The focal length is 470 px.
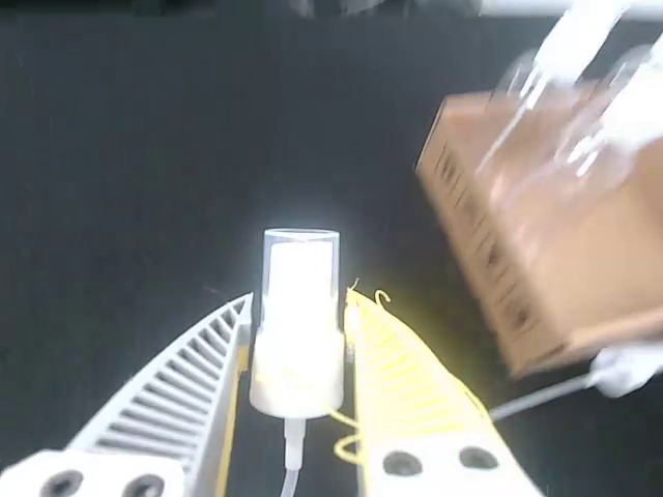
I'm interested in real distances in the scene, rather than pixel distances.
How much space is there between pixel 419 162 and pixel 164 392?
310 mm

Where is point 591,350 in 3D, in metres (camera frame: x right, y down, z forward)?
(0.159, 0.063, 0.276)

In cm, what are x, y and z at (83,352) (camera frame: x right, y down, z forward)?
(-12.6, 5.9, 25.3)

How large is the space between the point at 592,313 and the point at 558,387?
0.059 m

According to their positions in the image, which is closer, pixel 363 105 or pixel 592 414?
pixel 592 414

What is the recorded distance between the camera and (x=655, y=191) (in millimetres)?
371

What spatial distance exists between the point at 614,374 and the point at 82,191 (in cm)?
35.3

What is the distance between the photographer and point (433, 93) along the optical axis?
41.6 centimetres

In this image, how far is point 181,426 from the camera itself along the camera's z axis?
0.085 meters

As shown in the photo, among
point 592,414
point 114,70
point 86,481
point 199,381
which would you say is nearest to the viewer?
point 86,481

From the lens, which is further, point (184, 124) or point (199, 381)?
point (184, 124)

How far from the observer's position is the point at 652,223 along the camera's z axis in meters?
0.353

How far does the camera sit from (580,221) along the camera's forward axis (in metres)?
0.349

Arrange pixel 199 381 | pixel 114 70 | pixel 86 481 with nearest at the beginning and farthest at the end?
1. pixel 86 481
2. pixel 199 381
3. pixel 114 70

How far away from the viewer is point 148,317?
0.881ft

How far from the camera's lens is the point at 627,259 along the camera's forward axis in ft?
1.091

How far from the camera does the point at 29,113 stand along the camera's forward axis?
0.345 metres

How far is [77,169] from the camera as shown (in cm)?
32.0

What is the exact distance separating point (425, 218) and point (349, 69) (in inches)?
6.57

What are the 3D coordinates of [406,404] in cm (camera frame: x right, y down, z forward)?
(1.7, 3.2, 9.2)

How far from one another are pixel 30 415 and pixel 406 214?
0.253 metres

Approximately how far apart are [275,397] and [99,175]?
0.259 m

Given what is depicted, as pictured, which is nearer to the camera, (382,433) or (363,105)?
(382,433)
